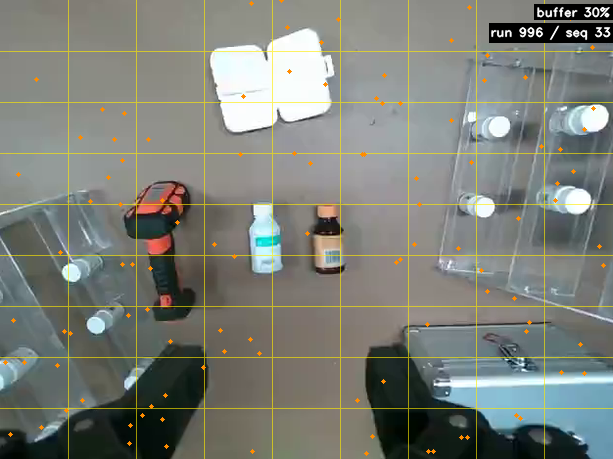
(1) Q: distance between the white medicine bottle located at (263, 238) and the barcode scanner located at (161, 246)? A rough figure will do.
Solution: ~14 cm
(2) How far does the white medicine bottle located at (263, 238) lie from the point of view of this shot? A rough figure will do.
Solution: ~54 cm
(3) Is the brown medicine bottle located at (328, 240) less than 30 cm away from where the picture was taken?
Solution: No
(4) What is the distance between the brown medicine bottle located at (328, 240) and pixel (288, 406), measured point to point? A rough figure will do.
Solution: ~31 cm
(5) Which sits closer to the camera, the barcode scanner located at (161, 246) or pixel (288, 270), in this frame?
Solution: The barcode scanner located at (161, 246)
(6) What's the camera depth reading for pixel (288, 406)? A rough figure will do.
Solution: ~64 cm
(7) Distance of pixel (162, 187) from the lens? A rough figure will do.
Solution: ~55 cm
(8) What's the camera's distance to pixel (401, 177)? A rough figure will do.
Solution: ~56 cm
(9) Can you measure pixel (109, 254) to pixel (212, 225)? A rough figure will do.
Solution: ~17 cm
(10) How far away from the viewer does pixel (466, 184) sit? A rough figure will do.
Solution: ~56 cm
